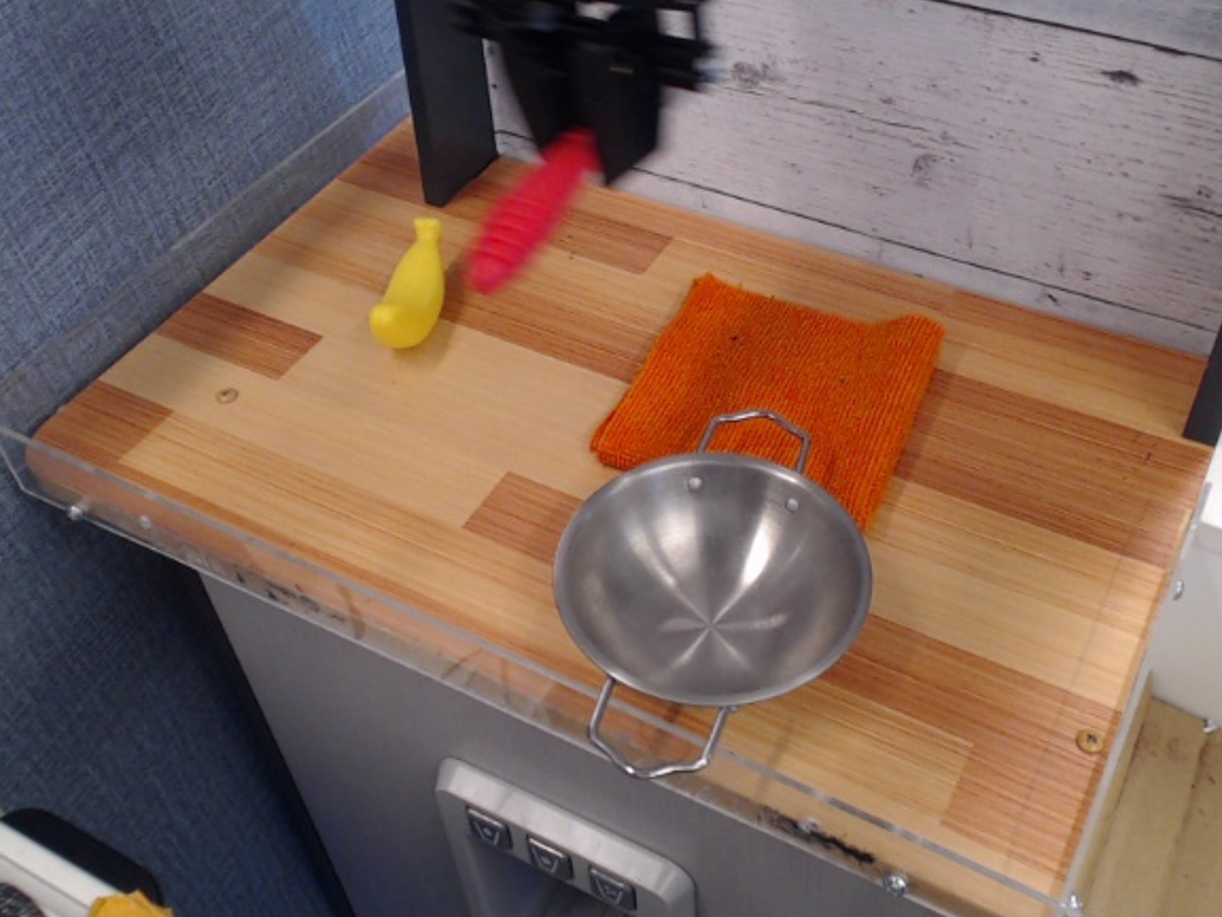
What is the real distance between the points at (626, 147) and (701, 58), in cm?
5.0
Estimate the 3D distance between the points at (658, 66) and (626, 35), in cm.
1.4
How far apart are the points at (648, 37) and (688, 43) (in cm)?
1.9
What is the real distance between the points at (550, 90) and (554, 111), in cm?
0.7
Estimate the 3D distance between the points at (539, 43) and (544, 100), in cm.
1.8
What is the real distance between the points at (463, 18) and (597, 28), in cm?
6.1
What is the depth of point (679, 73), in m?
0.373
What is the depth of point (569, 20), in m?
0.396
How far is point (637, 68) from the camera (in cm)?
38.3
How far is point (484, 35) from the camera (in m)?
0.417
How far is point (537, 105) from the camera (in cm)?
41.1
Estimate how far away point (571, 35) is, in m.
0.391
